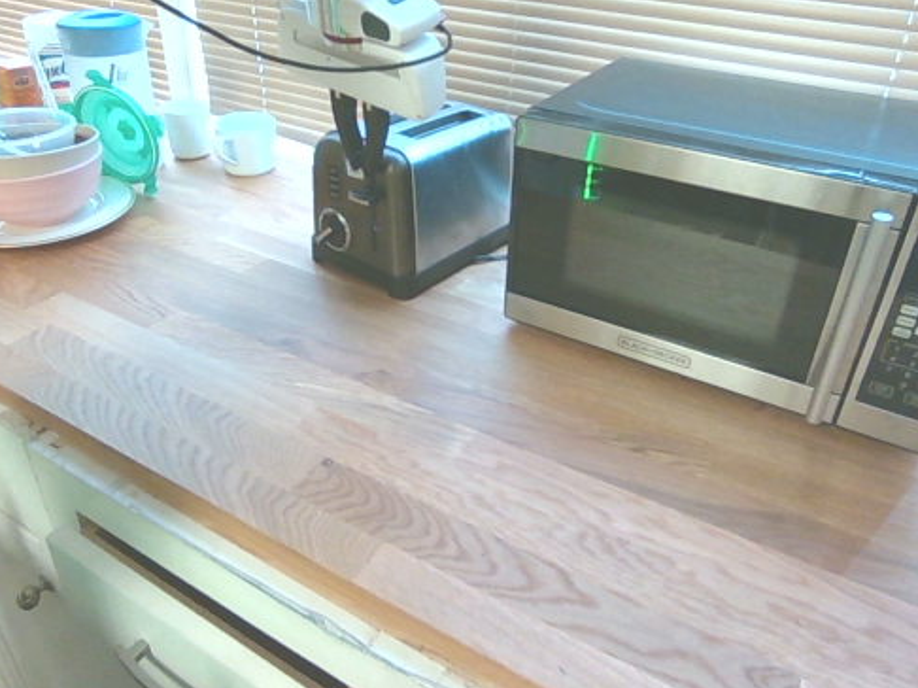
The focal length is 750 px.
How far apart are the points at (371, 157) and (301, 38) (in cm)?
13.8
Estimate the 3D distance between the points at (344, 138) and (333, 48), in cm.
10.5
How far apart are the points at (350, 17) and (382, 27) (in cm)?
3.4
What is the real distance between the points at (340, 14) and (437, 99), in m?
0.114
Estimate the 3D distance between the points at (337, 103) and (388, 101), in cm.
8.5
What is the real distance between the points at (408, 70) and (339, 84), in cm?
10.9
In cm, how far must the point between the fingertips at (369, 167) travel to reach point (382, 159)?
2.9
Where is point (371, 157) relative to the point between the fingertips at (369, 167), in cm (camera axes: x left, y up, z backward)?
-0.5, 0.5, 3.1
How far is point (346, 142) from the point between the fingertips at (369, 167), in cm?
3.8
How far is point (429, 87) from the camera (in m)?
0.691
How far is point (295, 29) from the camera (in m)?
0.758
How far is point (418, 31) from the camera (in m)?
0.663
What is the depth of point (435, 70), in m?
0.690
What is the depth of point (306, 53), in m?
0.763
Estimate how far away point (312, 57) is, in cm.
76.1
